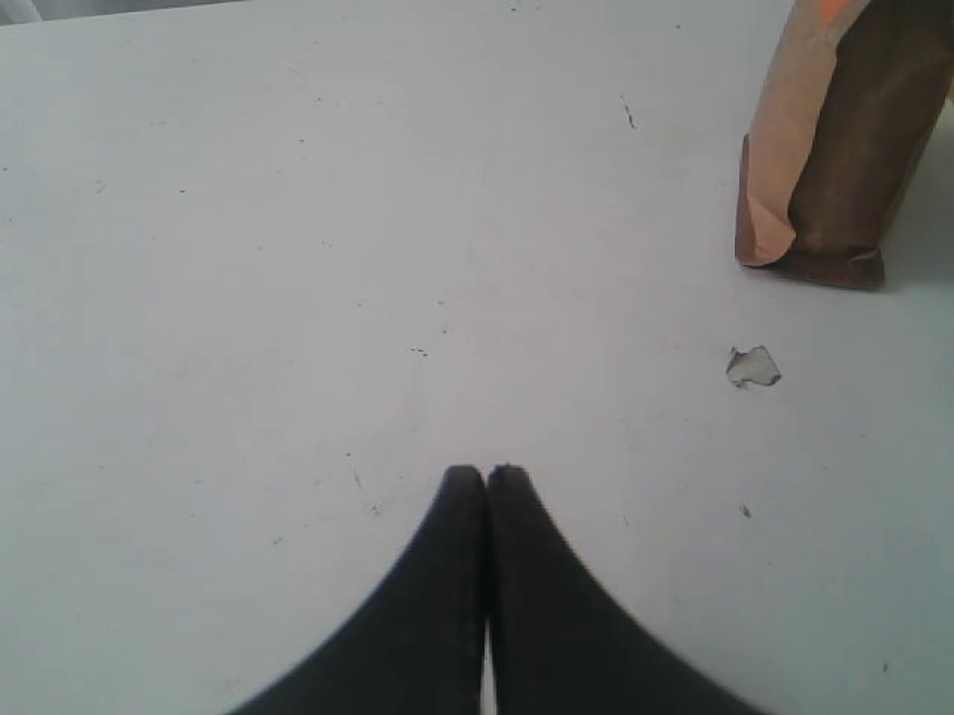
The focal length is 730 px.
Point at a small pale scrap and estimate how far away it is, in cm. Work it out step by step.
Pixel: (753, 365)
Endpoints: (727, 367), (775, 365)
Apparent size = √((775 − 727)² + (367 − 365)²) = 48 px
Actual size ≈ 1.9 cm
Distance = focal length × actual size / apparent size = 730 × 1.9 / 48 = 28.9 cm
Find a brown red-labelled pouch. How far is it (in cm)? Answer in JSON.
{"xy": [859, 78], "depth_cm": 26.6}
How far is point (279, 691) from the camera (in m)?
0.06
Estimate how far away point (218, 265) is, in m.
0.37
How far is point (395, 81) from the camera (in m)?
0.51
